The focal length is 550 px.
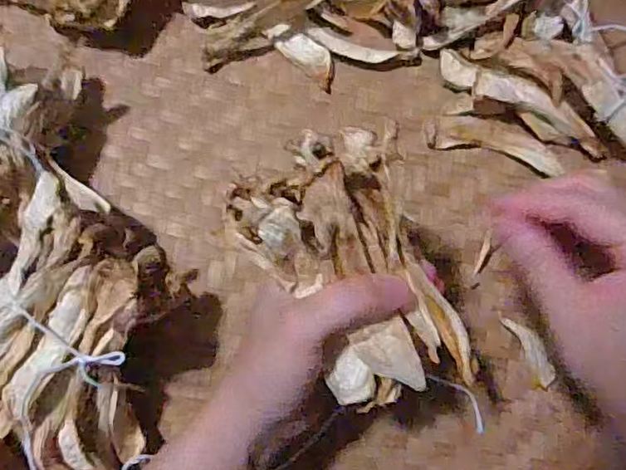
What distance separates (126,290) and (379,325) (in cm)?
13.4

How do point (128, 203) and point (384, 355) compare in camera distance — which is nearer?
point (384, 355)

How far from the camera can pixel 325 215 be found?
245mm

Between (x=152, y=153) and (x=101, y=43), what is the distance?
99 mm

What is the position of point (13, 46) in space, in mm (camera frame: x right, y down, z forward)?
(-220, -138, 401)

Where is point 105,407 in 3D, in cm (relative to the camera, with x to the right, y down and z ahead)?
(-12.1, 10.0, 31.8)

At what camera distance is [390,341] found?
0.857 feet

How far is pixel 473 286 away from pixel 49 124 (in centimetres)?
31.2

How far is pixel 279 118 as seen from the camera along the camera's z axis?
1.307 ft

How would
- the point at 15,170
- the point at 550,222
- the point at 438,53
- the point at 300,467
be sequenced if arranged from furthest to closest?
the point at 438,53
the point at 300,467
the point at 15,170
the point at 550,222

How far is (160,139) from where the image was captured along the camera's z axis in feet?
1.287

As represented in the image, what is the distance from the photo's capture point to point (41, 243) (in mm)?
292

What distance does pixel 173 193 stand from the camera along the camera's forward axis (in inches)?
15.06

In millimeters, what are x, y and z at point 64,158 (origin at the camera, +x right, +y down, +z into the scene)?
(-166, -51, 365)

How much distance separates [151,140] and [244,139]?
6.6 cm

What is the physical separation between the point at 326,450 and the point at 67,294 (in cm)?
19.8

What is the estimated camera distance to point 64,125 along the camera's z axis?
1.218ft

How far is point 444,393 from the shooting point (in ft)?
1.246

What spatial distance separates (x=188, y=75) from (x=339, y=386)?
260 mm

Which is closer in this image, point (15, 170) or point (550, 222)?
point (550, 222)

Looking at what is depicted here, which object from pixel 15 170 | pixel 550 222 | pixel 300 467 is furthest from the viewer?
pixel 300 467

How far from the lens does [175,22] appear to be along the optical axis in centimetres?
41.3

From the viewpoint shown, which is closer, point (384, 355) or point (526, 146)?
point (384, 355)
